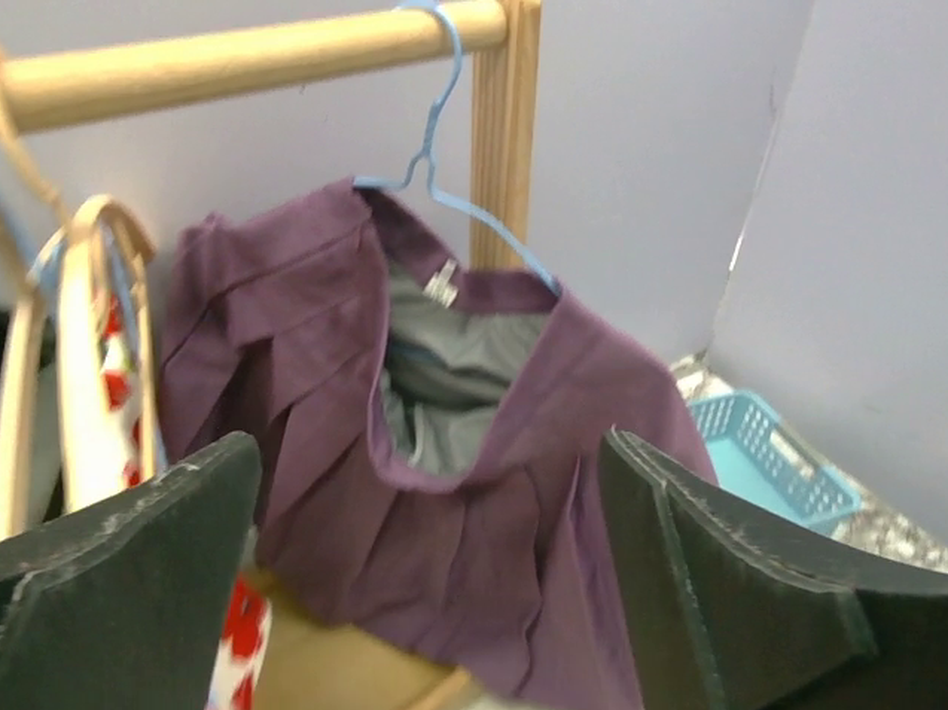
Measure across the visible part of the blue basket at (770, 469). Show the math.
Physical size: about 22.3 cm
Edge pixels: (700, 401), (833, 531)
Apparent size = sqrt((833 - 700)^2 + (531 - 401)^2) = 186 px
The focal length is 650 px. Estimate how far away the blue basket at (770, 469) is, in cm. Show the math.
Distance = focal length * physical size / apparent size = 650 * 22.3 / 186 = 77.9 cm
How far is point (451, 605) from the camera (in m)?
0.64
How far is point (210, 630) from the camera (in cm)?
11.9
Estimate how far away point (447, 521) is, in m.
0.58
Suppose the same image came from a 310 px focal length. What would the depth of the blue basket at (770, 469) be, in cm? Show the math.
Distance = focal length * physical size / apparent size = 310 * 22.3 / 186 = 37.2 cm
